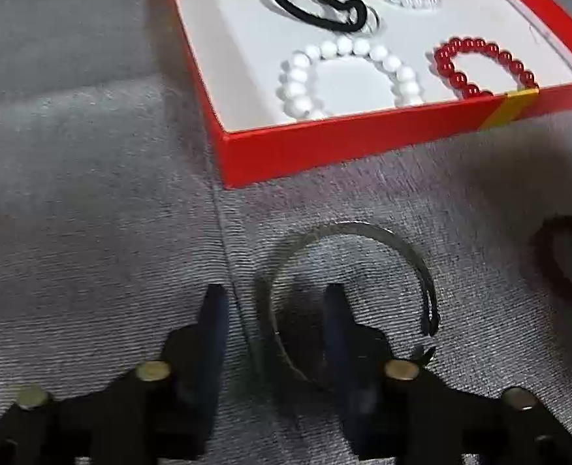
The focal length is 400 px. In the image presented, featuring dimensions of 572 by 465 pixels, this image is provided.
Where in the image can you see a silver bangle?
[352, 232]

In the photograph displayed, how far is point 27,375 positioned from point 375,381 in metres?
0.112

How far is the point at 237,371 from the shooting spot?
0.404 feet

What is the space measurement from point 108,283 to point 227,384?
0.178 ft

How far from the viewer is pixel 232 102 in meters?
0.169

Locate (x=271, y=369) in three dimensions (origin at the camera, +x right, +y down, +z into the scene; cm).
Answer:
(-0.4, 4.5, 12.5)

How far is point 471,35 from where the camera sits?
21.4 centimetres

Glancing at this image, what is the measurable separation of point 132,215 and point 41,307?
0.050m

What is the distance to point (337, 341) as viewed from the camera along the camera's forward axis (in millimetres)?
103

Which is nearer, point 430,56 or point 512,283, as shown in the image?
point 512,283

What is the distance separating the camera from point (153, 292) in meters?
0.132

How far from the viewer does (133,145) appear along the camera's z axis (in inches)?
6.31

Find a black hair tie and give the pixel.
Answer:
[317,5]

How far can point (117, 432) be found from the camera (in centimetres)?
6.4

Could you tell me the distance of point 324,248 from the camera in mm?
145

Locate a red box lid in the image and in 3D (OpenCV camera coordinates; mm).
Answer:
(336, 143), at (19, -33, 148)

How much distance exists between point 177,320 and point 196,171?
0.201ft

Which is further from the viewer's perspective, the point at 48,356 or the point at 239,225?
the point at 239,225

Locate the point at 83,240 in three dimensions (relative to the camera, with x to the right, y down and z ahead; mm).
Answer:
(-76, 4, 138)

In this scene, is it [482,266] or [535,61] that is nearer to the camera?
[482,266]
